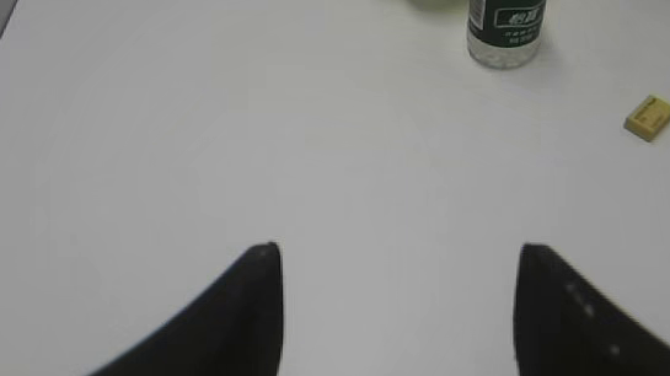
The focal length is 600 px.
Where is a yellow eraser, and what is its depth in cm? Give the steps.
Pixel: (652, 116)
Opposite edges: (635, 133), (664, 101)
Size in the image = √((664 - 635)² + (133 - 101)²) = 43 px
Actual size ≈ 3.3 cm
Depth = focal length × actual size / size in the image = 600 × 3.3 / 43 = 46.0 cm
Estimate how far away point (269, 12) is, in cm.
56.0
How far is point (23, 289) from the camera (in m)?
0.39
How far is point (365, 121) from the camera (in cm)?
46.8
